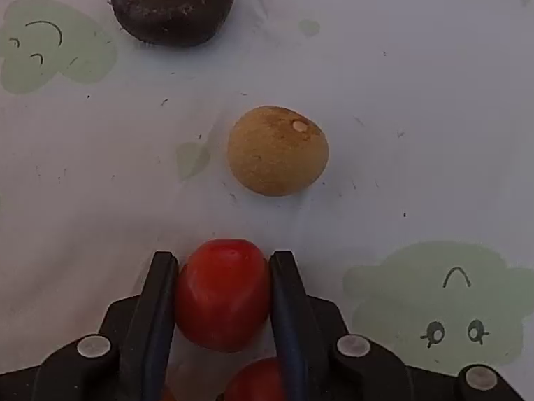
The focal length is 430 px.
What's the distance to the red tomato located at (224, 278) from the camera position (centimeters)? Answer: 10.4 cm
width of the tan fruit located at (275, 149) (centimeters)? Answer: 2.8 cm
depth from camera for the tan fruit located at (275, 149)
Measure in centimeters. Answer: 11.5 cm
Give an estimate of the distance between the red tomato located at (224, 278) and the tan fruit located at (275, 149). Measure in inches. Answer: 1.4 in
